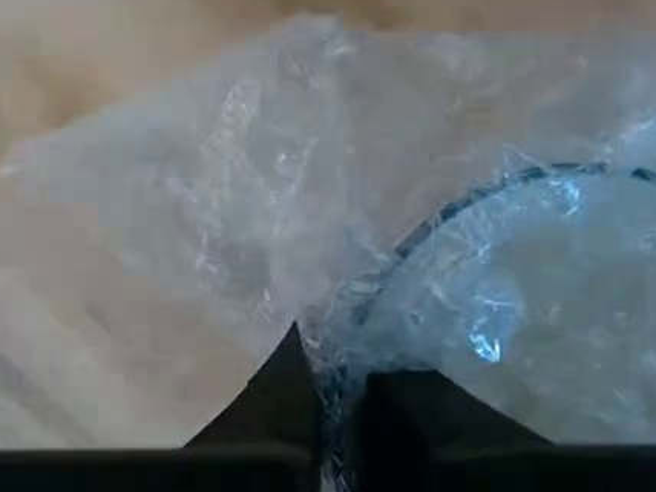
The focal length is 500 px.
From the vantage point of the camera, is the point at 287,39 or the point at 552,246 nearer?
the point at 552,246

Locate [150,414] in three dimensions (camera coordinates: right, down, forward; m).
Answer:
(-0.072, 0.069, 0.197)

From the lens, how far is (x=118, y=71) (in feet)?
0.651

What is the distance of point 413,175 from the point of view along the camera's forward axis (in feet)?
0.698

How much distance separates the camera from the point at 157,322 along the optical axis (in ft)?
0.650

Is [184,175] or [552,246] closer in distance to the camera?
[552,246]

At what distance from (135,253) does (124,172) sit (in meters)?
0.033

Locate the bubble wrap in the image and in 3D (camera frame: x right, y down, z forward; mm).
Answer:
(187,244), at (-58, -1, 201)

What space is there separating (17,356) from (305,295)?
11.9 cm

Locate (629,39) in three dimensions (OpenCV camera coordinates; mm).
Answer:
(131, -90, 228)

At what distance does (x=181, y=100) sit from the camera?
202 millimetres

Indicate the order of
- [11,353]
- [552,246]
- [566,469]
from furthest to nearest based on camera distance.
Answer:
[11,353] > [552,246] > [566,469]

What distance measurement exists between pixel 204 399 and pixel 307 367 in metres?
0.137

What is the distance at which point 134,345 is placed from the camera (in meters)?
0.197

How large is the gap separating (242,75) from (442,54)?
8.5 centimetres

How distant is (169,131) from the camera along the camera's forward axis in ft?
0.658

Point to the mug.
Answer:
(570,334)

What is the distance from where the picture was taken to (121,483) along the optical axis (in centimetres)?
3.3

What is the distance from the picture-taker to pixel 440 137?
215 mm
